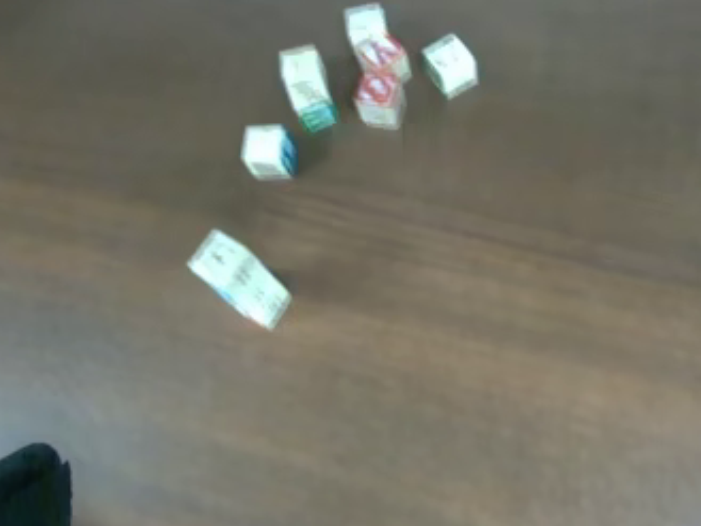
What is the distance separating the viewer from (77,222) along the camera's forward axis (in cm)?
60.3

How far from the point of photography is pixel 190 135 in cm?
61.3

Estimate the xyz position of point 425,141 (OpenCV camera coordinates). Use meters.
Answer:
(0.062, -0.099, 0.559)

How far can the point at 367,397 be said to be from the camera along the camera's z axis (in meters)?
0.49

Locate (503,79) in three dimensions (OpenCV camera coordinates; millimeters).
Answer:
(129, -154, 566)

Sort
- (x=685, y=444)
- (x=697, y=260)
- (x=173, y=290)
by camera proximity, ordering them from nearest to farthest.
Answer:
(x=685, y=444) → (x=697, y=260) → (x=173, y=290)

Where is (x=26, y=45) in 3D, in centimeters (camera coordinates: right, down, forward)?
(-32.5, -22.0, 70.6)

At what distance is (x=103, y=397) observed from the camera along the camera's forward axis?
533 mm

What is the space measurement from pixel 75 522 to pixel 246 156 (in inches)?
11.51

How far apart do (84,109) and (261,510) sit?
1.323 feet

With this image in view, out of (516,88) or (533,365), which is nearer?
(533,365)

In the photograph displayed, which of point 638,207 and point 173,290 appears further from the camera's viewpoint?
point 173,290

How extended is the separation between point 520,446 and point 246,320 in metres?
0.22

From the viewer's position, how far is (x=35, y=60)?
695 millimetres

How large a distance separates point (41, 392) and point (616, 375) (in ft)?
1.39

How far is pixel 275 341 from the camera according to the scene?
0.52m

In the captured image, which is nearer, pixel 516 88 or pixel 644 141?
pixel 644 141

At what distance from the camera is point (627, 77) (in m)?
0.54

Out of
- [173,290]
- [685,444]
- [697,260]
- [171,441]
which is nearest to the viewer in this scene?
[685,444]

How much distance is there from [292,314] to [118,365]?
140 mm

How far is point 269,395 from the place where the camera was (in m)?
0.50

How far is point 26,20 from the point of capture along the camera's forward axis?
72.3cm

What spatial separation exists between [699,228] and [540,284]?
12.2 cm
